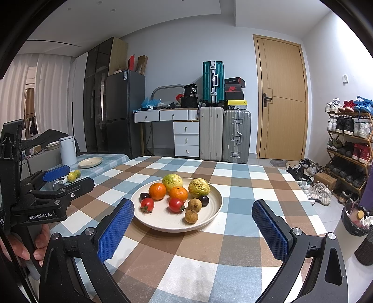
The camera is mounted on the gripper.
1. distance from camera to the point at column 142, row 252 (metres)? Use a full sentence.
Relative to the camera, the point at column 142, row 252 sits at a depth of 0.179 m.
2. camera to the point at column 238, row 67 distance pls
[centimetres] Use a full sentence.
The estimated depth of the point at column 238, row 67 from the camera is 188.7 cm.
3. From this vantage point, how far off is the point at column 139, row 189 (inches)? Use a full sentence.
From where the picture was taken, the point at column 139, row 189 is about 12.8 in away.
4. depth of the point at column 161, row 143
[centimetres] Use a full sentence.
In camera coordinates, the point at column 161, row 143 has a depth of 246.4 cm.
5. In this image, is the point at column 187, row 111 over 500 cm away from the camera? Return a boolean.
false
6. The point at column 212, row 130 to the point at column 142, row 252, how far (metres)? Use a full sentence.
Going straight from the point at column 212, row 130 to the point at column 142, row 252 covers 1.722 m.
